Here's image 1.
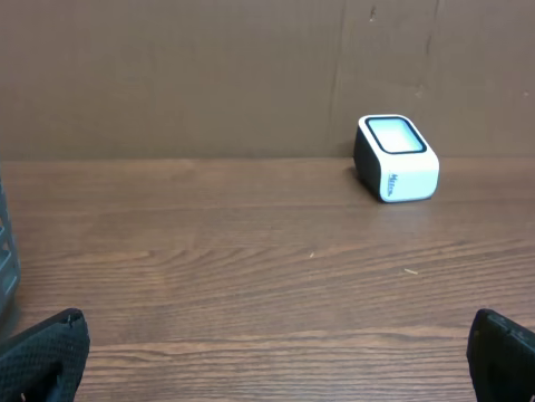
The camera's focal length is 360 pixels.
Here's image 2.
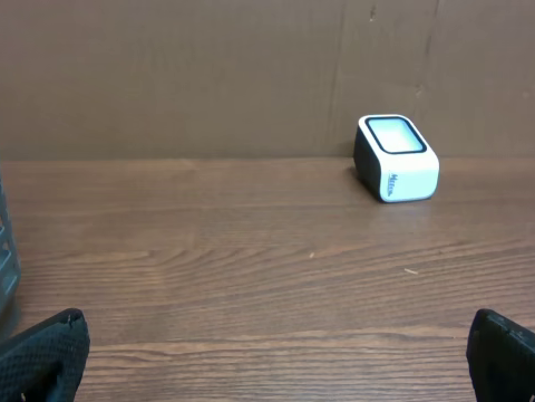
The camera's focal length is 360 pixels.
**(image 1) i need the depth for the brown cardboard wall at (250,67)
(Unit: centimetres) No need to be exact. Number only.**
57

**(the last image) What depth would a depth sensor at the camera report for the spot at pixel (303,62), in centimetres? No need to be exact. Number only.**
57

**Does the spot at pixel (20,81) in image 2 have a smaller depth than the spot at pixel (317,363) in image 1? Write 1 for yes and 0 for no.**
0

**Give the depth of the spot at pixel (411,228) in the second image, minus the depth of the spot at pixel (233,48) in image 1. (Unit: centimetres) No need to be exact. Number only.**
-10

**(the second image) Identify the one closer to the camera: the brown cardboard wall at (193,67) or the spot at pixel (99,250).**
spot at pixel (99,250)

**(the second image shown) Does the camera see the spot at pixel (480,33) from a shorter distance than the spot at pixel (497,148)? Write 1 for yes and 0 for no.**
1

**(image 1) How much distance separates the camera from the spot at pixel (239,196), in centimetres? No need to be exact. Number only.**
50

